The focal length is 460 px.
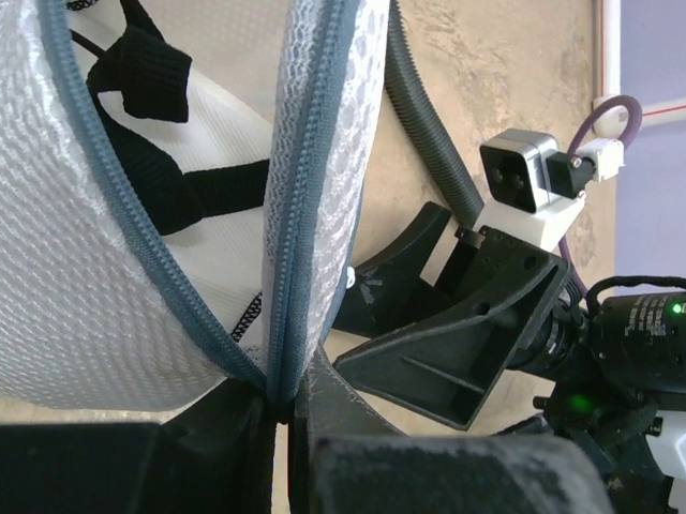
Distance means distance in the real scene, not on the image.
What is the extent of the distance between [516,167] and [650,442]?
19.8 cm

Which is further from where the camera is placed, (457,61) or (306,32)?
(457,61)

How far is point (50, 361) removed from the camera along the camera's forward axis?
98 millimetres

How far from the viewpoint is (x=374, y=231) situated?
0.346 meters

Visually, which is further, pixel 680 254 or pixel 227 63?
pixel 680 254

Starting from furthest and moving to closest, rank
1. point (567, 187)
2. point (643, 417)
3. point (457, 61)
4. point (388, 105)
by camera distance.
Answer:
point (457, 61) > point (388, 105) > point (643, 417) > point (567, 187)

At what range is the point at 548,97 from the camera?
0.530 meters

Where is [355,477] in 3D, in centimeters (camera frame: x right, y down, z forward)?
(0.1, 1.5, 3.2)

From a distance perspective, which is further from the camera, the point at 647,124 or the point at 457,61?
the point at 647,124

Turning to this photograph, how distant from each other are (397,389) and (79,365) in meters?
0.168

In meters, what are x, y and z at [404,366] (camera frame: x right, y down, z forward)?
(0.030, 0.055, 0.232)

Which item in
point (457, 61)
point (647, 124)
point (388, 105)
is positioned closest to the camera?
point (388, 105)

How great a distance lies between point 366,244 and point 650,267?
53.4 centimetres

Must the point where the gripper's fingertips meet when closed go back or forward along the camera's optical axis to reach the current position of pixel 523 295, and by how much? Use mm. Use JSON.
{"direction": "forward", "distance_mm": 79}

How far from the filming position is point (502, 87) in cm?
46.4

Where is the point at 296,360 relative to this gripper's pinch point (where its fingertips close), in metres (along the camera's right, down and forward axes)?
(0.007, -0.006, -0.055)

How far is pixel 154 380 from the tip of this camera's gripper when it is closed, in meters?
0.054

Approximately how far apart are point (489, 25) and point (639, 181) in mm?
388

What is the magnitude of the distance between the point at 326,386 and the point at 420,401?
15.9cm

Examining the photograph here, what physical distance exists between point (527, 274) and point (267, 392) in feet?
0.560

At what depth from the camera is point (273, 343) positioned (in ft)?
0.289

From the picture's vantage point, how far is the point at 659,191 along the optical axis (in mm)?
667

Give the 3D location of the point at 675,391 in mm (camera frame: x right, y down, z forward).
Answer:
(185, 75, 265)

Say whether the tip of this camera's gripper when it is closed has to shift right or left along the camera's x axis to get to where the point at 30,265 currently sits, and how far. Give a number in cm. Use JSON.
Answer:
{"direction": "left", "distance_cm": 4.4}

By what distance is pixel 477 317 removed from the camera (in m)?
0.226

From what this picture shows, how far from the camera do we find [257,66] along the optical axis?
0.276 meters

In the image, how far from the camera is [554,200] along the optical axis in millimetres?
267
